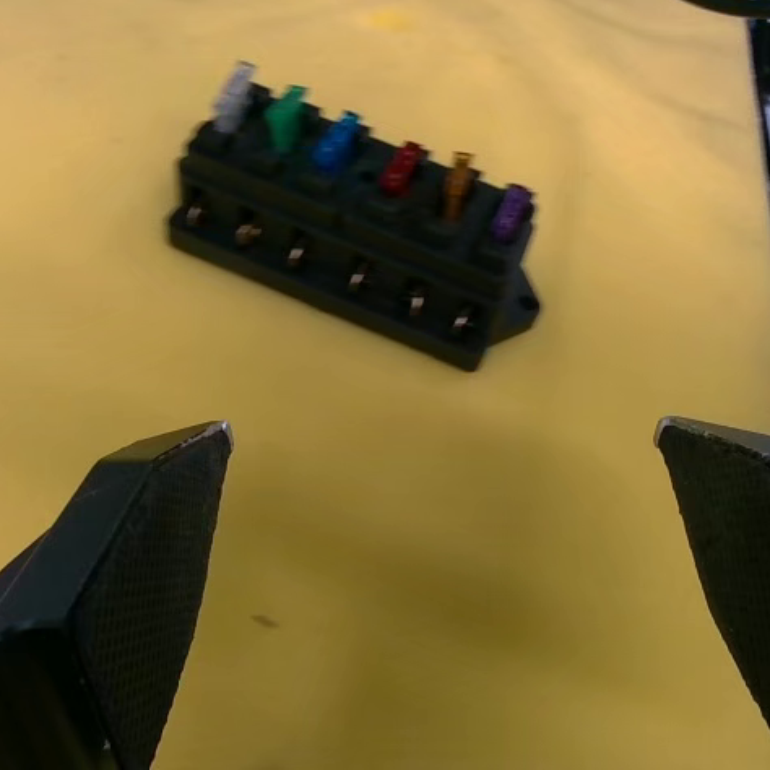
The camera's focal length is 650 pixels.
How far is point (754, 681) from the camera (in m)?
0.08
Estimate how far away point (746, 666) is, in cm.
7.8
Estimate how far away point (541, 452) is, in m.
0.16
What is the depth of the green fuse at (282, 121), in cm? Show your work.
Actual span ≈ 1.5 cm
Edge pixels: (279, 151), (286, 92)
Span in pixels = √((286 - 279)² + (151 - 92)²) = 59 px
Distance = focal length × actual span / span in pixels = 650 × 1.5 / 59 = 16.5 cm
